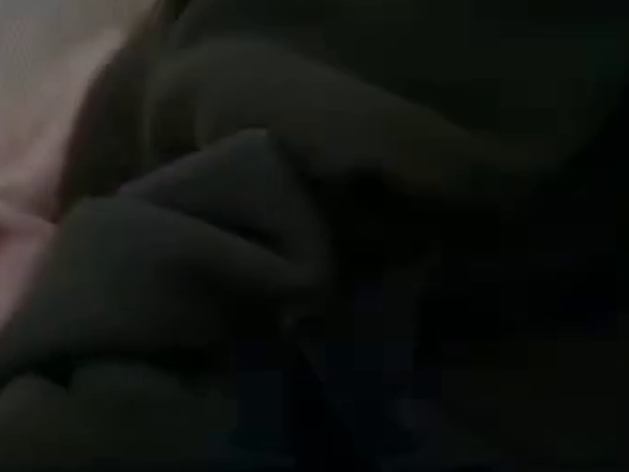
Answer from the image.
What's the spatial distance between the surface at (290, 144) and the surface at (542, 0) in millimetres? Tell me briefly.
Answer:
~54 mm
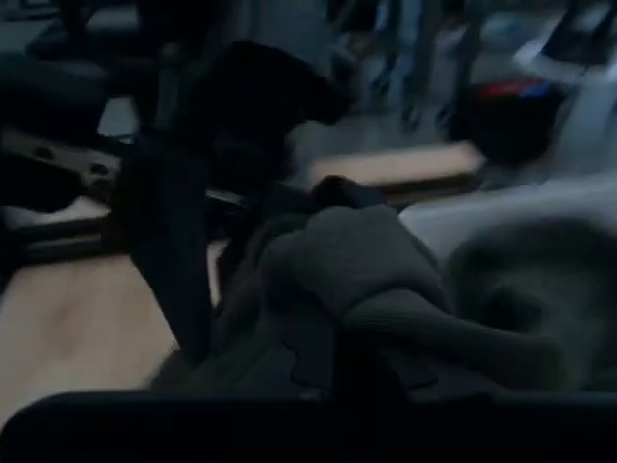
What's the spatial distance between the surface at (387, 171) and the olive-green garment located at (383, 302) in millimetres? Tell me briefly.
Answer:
~657 mm
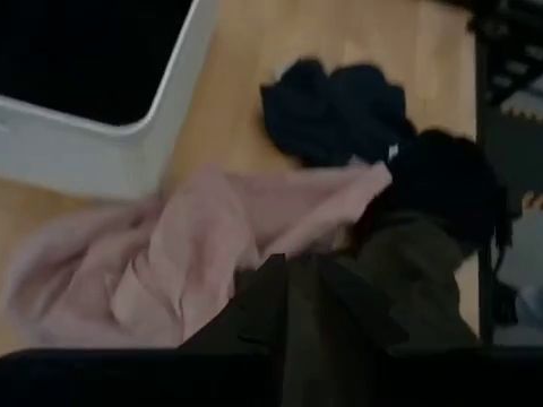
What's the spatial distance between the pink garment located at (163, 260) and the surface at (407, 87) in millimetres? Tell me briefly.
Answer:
~498 mm
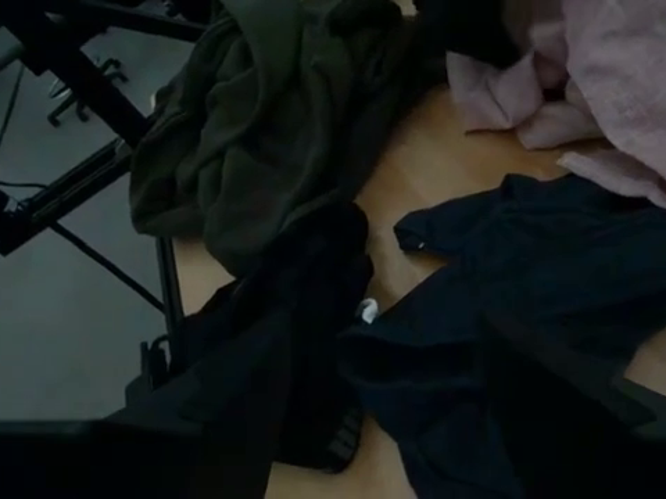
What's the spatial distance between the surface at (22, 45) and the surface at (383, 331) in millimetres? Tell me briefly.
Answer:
~537 mm
